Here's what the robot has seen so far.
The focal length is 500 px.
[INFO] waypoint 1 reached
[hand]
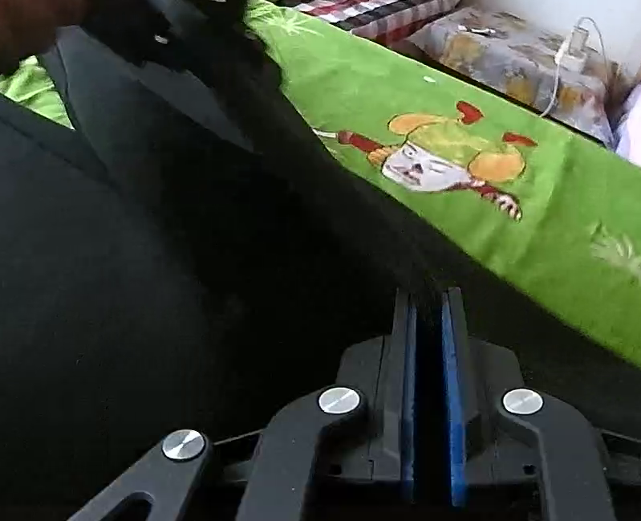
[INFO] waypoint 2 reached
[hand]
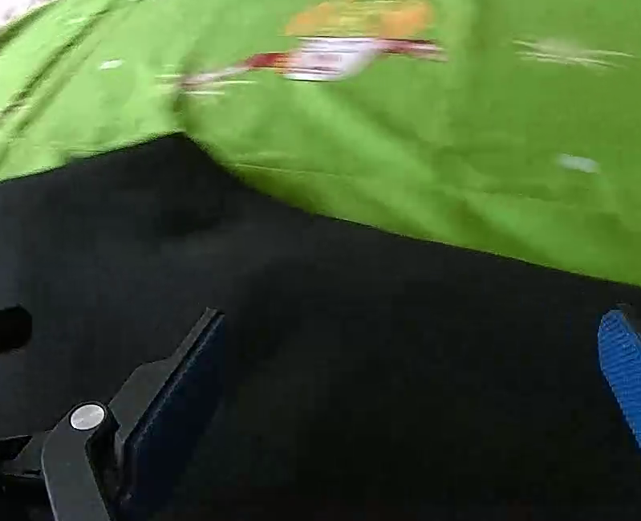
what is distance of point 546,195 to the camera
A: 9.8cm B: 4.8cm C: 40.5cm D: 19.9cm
D
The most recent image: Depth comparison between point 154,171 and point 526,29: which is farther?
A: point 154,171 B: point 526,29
B
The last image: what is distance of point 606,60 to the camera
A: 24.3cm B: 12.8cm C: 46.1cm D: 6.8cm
A
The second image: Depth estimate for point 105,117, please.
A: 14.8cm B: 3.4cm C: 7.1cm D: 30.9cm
D
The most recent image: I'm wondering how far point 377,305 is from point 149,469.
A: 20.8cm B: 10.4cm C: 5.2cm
B
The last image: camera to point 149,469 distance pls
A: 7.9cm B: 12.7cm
A
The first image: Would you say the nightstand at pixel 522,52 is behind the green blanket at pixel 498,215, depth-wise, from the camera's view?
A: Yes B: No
A
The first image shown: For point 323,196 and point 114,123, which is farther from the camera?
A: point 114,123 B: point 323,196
A
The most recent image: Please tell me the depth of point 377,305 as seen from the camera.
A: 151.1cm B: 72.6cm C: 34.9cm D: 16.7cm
D
